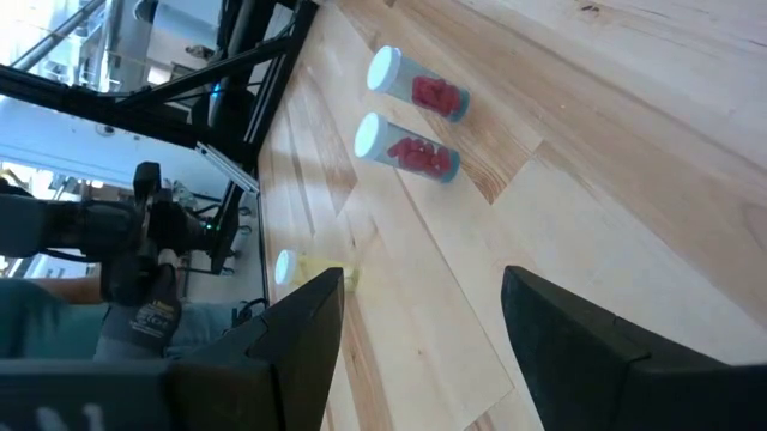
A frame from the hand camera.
Relative to where the jaws point in the wrist view, the white cap at pixel (385, 65) is 2.3 inches up.
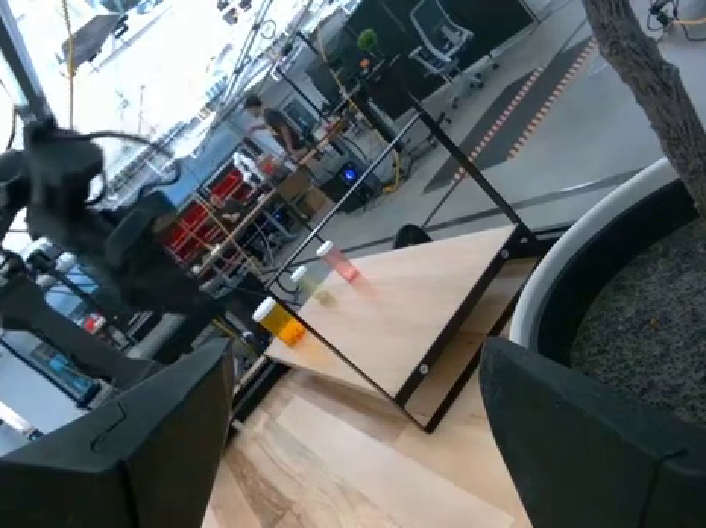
Relative to where the jaws point in the wrist view, the plant pot at pixel (647, 210) is 0.6 inches up.
